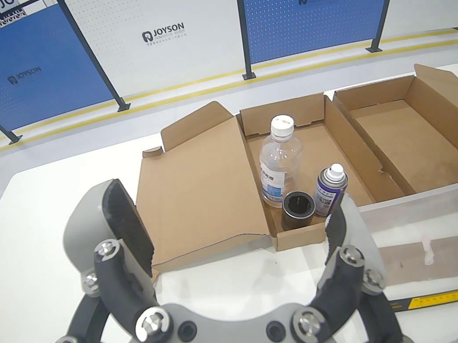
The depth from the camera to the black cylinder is 34.4 cm.
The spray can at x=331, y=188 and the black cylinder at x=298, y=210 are 6.2 cm apart.
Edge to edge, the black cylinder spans 4.8 cm.
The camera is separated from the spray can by 31.2 cm.
